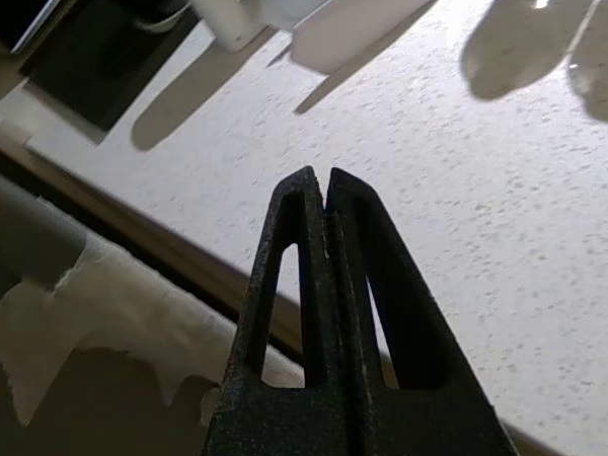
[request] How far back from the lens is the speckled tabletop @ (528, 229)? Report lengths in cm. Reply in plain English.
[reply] Judging by eye, the speckled tabletop @ (528, 229) is 38.6cm from the camera.
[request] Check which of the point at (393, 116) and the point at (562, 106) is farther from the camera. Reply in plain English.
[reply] Of the point at (393, 116) and the point at (562, 106), the more remote from the camera is the point at (393, 116).
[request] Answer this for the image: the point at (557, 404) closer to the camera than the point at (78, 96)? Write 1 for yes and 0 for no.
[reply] 1
